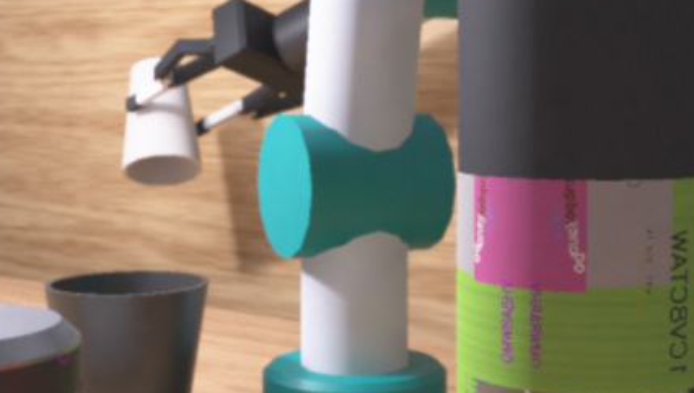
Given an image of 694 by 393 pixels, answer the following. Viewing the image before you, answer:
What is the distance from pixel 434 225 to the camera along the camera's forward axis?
24.25 inches

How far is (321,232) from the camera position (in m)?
0.589

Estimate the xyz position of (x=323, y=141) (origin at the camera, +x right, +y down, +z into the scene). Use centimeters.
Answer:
(-1.2, -2.9, 58.7)

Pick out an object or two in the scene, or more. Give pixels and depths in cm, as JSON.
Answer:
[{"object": "cup", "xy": [160, 136], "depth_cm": 94.3}]

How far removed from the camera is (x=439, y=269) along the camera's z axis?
96.5 centimetres

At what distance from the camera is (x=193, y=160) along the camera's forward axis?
95.3cm

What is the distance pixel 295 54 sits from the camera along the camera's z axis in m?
0.861

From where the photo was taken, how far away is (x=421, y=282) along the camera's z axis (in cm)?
97.7

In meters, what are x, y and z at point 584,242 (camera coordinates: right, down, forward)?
(0.074, 0.014, 0.357)

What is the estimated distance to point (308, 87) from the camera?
609 mm

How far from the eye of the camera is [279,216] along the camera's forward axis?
618mm
